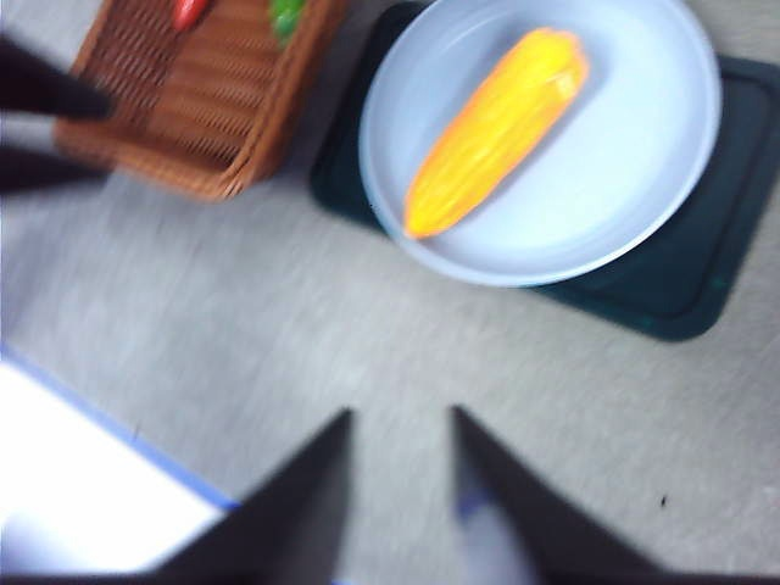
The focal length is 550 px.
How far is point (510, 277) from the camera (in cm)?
30.8
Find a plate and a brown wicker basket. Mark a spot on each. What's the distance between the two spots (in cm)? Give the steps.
Plate: at (622, 161), depth ≈ 31.6 cm
Brown wicker basket: at (210, 96), depth ≈ 42.1 cm
Difference in the image plane ≈ 28.1 cm
Depth difference = 42.1 - 31.6 = 10.5 cm
Distance = sqrt(difference in the image plane^2 + depth difference^2) = sqrt(28.1^2 + 10.5^2) = 30.0 cm
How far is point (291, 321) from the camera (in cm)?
37.5
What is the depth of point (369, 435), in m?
0.340
